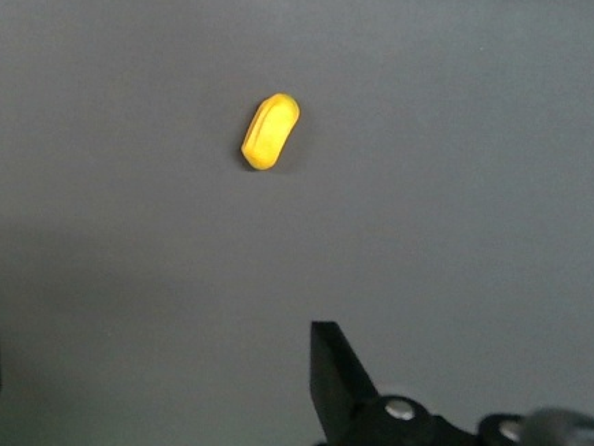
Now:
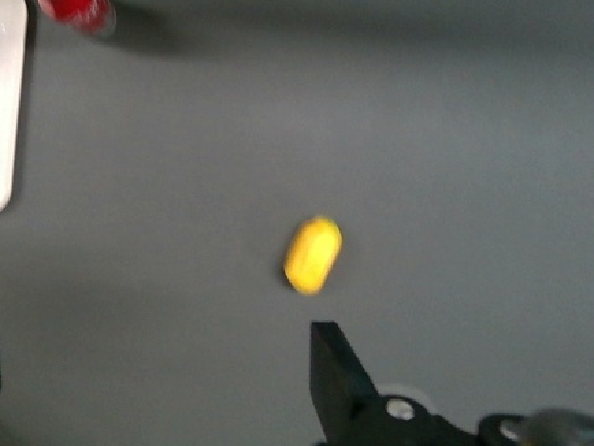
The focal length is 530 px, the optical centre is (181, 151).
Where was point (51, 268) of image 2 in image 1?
[2, 150]
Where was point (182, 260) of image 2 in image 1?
[137, 139]
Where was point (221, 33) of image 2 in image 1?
out of view
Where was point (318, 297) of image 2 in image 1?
[275, 174]
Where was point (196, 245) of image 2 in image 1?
[151, 124]
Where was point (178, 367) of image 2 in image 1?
[134, 249]
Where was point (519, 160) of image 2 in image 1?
[484, 33]
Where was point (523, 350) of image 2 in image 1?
[482, 228]
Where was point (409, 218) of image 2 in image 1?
[370, 93]
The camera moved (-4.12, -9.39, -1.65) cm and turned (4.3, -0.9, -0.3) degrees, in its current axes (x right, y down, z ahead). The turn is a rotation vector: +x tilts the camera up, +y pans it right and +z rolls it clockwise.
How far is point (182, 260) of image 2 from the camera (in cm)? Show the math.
Match in image 1: (137, 139)
Lens distortion: small
Corrected for the turn = (137, 139) rotated by (-4.3, 0.9, 0.3) degrees = (145, 179)
Parallax in y = 179 - 260 = -81 px
Pixels from centre = 179 - 151 = 28 px
Depth = (focal length * move down - pixels from centre * move ahead) / parallax = (530 * (-9.39) - 28 * (-1.65)) / (-81) = (-4976.7 - (-46.2)) / (-81) = -4930.5 / (-81) = 60.9 cm
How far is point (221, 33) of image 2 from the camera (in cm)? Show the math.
Match in image 1: out of view, so can't triangulate
Estimated depth ≈ 58.9 cm
